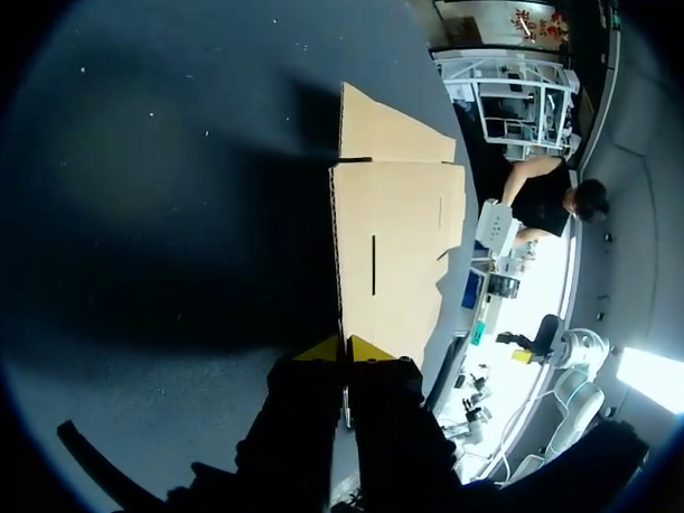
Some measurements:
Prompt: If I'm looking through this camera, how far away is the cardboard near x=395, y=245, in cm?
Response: Approximately 18 cm.

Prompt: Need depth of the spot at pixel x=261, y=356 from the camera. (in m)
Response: Maybe 0.11 m.

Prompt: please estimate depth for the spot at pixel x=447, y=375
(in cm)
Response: About 116 cm from the camera.

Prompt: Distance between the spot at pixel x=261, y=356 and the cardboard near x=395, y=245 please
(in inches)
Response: It's about 5 in.

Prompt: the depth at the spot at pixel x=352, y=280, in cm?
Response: Depth: 14 cm.

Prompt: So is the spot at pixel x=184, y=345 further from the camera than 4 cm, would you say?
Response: yes

